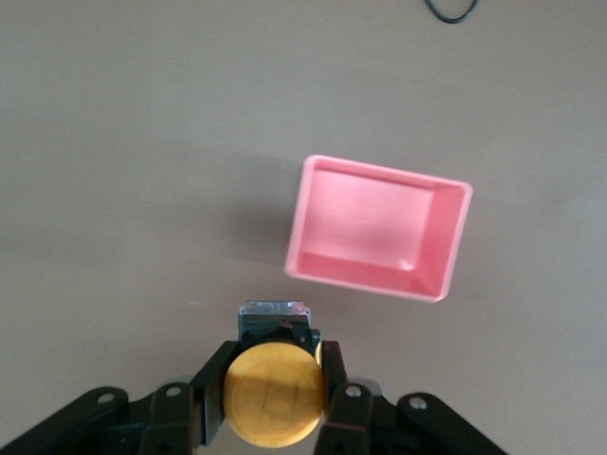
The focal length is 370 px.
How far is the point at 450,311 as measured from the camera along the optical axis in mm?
408

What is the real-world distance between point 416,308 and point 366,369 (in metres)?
0.090

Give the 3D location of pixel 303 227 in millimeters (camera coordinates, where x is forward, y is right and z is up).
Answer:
(392, -2, 1)

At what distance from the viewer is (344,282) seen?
334 millimetres

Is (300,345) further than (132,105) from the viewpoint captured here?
No

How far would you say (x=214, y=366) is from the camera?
0.134 m

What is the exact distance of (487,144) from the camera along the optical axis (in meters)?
0.380

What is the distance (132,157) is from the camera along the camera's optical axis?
380mm

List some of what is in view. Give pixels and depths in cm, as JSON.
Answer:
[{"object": "round yellow cap", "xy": [273, 392], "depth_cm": 13.3}]

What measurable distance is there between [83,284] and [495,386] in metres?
0.481

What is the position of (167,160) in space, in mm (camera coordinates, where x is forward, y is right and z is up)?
(381, -144, 71)

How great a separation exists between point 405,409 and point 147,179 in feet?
1.166

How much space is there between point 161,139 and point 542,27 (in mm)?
401

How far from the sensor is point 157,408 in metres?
0.107

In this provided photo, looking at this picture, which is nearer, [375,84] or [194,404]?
[194,404]

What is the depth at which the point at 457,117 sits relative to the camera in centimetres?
37.6

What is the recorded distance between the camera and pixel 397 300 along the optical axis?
406mm

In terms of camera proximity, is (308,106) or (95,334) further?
(95,334)
